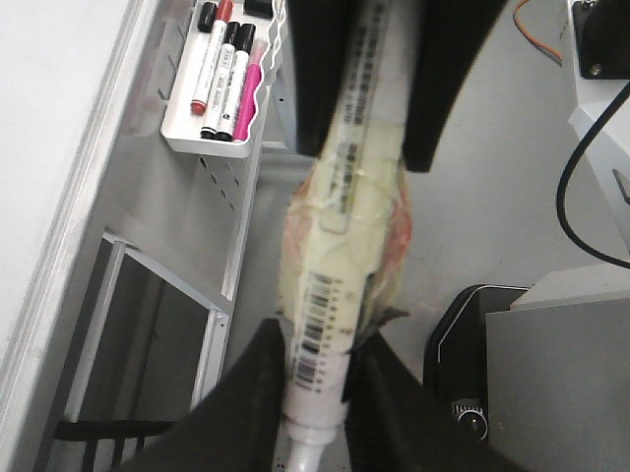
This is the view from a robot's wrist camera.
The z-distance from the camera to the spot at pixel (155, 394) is 102.4 cm.
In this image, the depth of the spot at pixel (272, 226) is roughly 116.0 cm.
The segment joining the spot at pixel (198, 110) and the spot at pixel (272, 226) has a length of 69.4 cm.
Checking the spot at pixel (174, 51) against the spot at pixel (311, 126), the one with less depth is the spot at pixel (311, 126).
